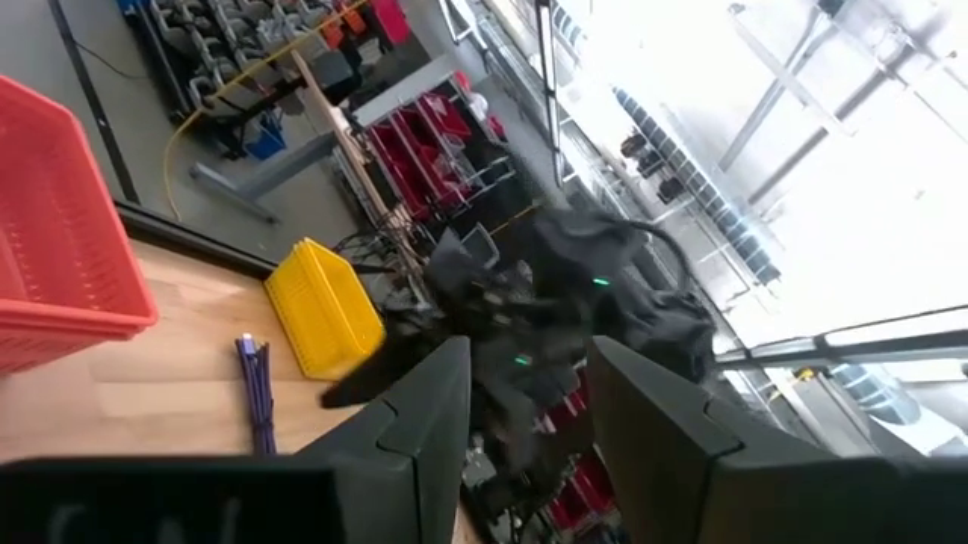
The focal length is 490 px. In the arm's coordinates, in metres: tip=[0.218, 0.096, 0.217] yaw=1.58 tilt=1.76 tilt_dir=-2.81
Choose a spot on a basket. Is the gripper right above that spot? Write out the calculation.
Basket: at (55, 312)
Spot straight below the gripper: below the image
Gap right in the image ≈ -0.105 m
Gap up in the image ≈ 0.093 m
Image right, in the arm's axes = (cos(yaw), sin(yaw)) = (cos(1.58), sin(1.58)) = (-0.009, 1.000)
Image up, in the arm's axes = (-sin(yaw), cos(yaw)) = (-1.000, -0.009)
Move = gap right × image right + gap up × image up = -0.105 × (-0.009, 1.000) + 0.093 × (-1.000, -0.009) = (-0.092, -0.106) m
Target = tip + move = (0.218, 0.096) + (-0.092, -0.106) = (0.126, -0.010) m
Distance to move = √((-0.092)² + (-0.106)²) = 0.140 m
Lined up (within 0.02 m)? 0.140 ≥ 0.02, so no
